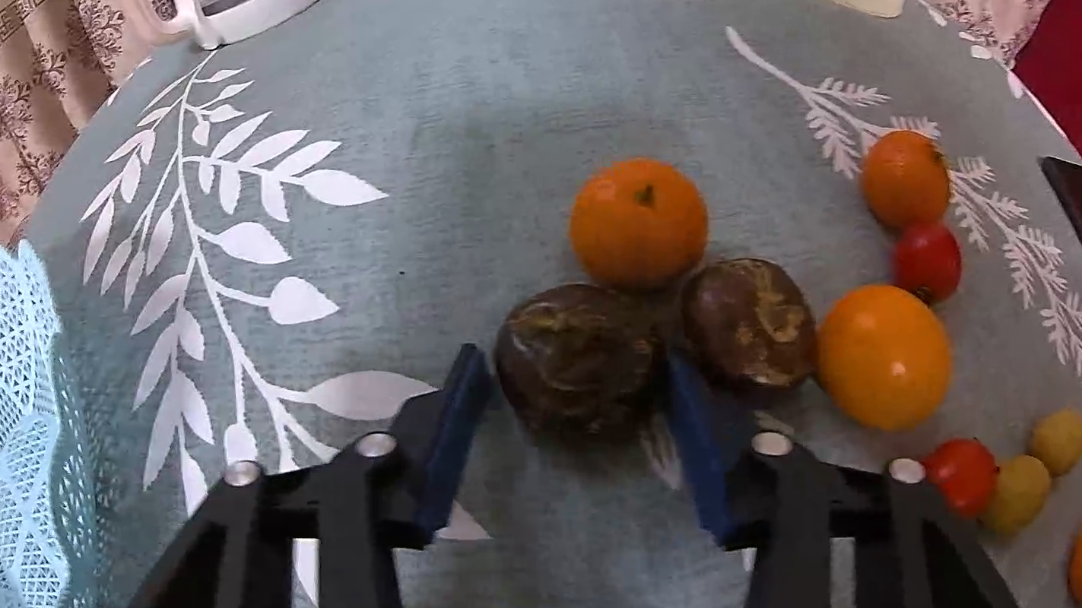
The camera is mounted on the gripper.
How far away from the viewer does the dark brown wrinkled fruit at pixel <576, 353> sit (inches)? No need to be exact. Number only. 4
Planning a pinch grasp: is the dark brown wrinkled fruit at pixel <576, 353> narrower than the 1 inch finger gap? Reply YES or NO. NO
